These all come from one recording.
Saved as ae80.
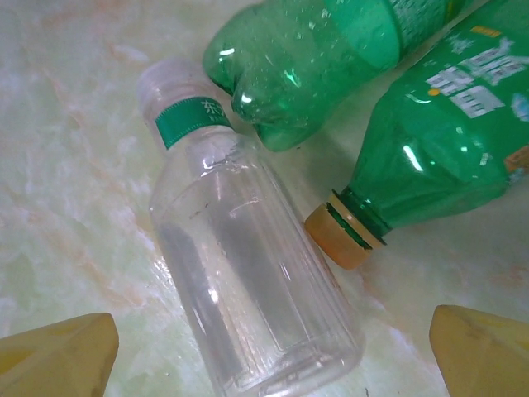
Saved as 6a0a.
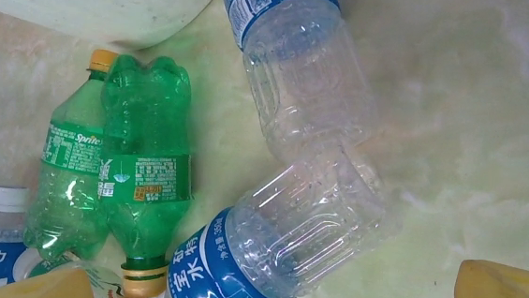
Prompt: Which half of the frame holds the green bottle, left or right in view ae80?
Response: right

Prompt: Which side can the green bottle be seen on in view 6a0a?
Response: left

